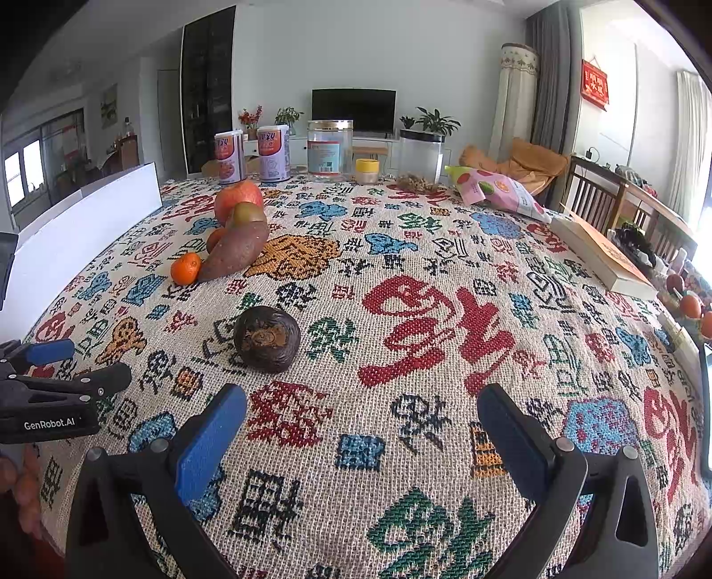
Looking at this photo, what's the depth of the snack bag seen at (498, 191)? The depth is 40.5cm.
Depth to the black-lidded jar seen at (421, 156), please. 43.0cm, roughly.
Which one is more distant from the lens: the patterned cloth seen at (400, 267) or the dark brown wrinkled fruit seen at (266, 338)? It would be the patterned cloth.
Is the small yellow-lidded pot seen at (366, 171) or point (186, 357) the nearer one? Point (186, 357) is nearer the lens.
Give me the depth of point (431, 520). Depth: 9.5cm.
Which is the more distant of point (331, 448) and point (212, 103)? Point (212, 103) is farther.
